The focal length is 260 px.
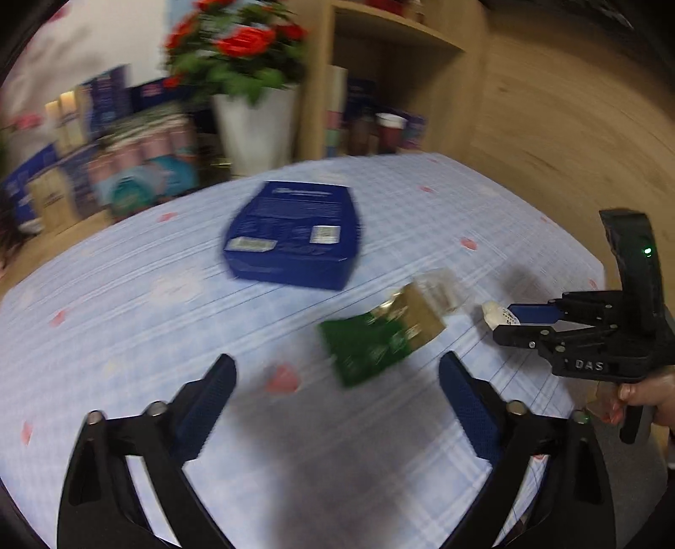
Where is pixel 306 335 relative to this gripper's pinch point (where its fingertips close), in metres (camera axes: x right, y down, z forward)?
(-0.024, 0.011, 0.083)

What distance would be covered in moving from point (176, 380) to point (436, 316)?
0.228 metres

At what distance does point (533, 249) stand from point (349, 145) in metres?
0.490

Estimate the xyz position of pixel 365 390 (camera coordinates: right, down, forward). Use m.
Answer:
(0.022, 0.082, 0.181)

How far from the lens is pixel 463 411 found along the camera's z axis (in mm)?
82

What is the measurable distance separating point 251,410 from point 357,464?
0.084m

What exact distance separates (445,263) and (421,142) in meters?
0.605

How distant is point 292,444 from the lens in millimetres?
149

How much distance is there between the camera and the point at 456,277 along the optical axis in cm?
27.6

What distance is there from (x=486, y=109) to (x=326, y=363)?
0.838 metres

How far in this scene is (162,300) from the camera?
0.223 m

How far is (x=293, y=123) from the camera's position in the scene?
0.462m

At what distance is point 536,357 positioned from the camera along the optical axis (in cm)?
20.2

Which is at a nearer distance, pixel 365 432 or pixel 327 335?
pixel 365 432

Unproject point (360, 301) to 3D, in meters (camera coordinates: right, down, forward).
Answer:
(0.023, 0.020, 0.242)

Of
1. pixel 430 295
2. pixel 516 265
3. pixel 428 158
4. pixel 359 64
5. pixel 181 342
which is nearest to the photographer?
pixel 181 342

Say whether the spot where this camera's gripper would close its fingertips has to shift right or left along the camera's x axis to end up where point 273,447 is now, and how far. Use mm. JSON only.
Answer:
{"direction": "left", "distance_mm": 42}

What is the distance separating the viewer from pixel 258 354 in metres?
0.196

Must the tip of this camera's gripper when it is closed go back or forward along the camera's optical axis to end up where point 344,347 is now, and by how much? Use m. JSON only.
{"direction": "forward", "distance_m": 0.060}

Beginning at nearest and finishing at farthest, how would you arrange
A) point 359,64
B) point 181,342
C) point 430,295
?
point 181,342
point 430,295
point 359,64

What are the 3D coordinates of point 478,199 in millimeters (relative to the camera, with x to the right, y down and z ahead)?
(285, -162, 446)

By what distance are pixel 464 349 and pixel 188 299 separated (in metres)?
0.266

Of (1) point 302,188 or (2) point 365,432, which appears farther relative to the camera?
(1) point 302,188

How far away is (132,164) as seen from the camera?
299 mm

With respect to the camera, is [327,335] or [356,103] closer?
[327,335]

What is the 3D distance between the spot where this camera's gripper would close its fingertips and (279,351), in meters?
0.085

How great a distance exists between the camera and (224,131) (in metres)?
0.406
